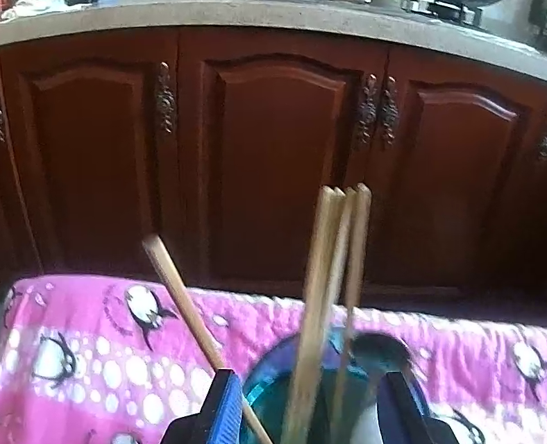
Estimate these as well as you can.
Pixel x=484, y=50 — depth, in inches? Reply in plain English. Answer: Pixel x=484, y=50 lies at roughly 28.8 inches from the camera.
Depth reading at pixel x=104, y=330, in inches? Reply in plain English. Answer: From the lens, pixel x=104, y=330 is about 14.4 inches away.
Need depth of pixel x=201, y=69 from the camera. I need it in inches. Reply in plain English. Answer: Looking through the camera, pixel x=201, y=69 is about 30.7 inches away.
Between pixel x=104, y=330 and pixel x=201, y=69, what's the distance, in inches? Reply in plain English. Answer: Pixel x=104, y=330 and pixel x=201, y=69 sit about 22.4 inches from each other.
What distance is pixel x=74, y=241 from the camera at, in inches? Reply in plain English. Answer: From the viewpoint of this photo, pixel x=74, y=241 is 39.0 inches away.
Of pixel x=445, y=305 and pixel x=518, y=417, which one is farther from the camera? Reply in plain English. Answer: Between pixel x=518, y=417 and pixel x=445, y=305, the greater distance from the camera belongs to pixel x=445, y=305.
How far from pixel x=409, y=175 is pixel x=445, y=305, in inches? Reply in plain English. Answer: distance from pixel x=445, y=305 to pixel x=409, y=175 is roughly 17.5 inches
What is the depth value of pixel x=409, y=175, in inches? Reply in plain English. Answer: The z-distance from the camera to pixel x=409, y=175 is 35.8 inches.
